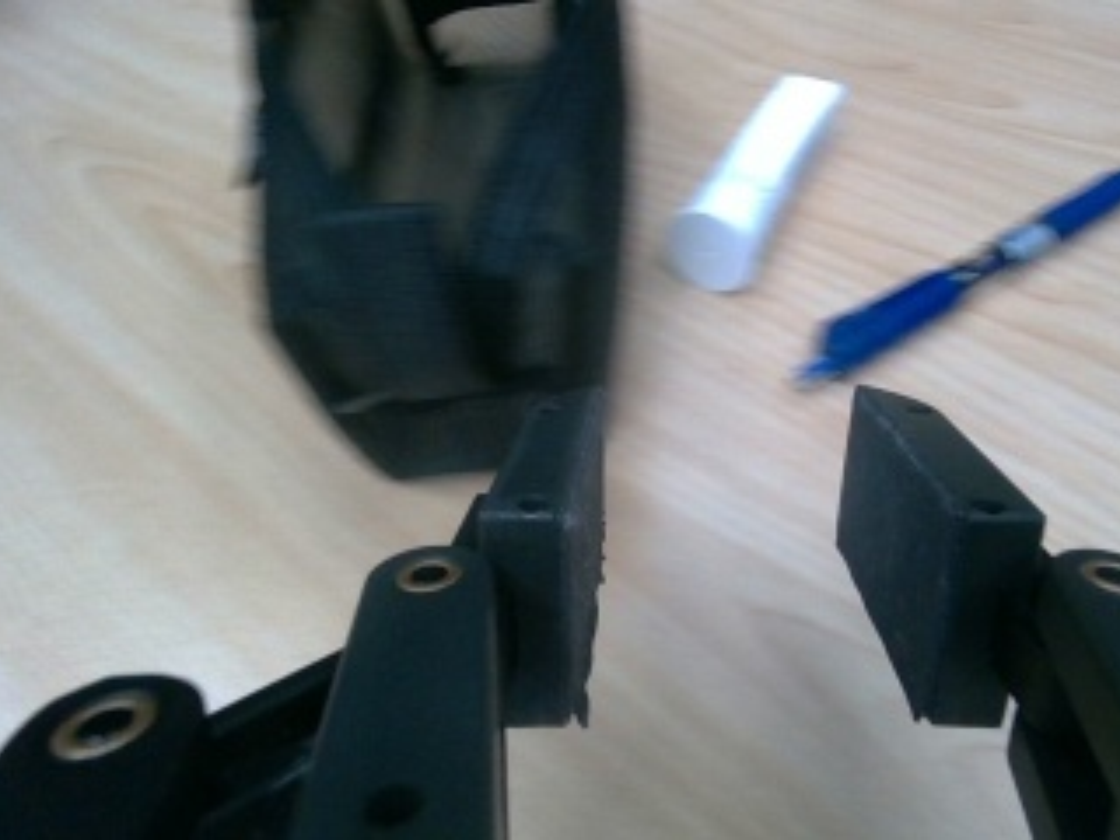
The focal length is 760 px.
how wide would u say the white eraser is
Answer:
2.1 centimetres
Let me check the distance from the black pouch at x=442, y=127 to the white eraser at x=726, y=222.
Answer:
13.1 centimetres
